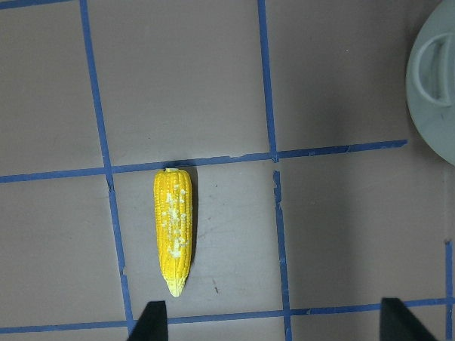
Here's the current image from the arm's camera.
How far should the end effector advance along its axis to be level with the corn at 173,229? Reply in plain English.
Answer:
The approach-axis offset between the TCP and the corn at 173,229 is 0.299m.
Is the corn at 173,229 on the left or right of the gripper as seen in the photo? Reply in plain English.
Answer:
Compared with the jaws, the corn at 173,229 is off to the left.
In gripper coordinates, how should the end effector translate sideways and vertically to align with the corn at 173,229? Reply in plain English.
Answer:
Aligning the claw with the corn at 173,229 in the gripper's own frame takes 0.108m to the left and 0.039m down.
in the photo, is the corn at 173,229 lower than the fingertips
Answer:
No.
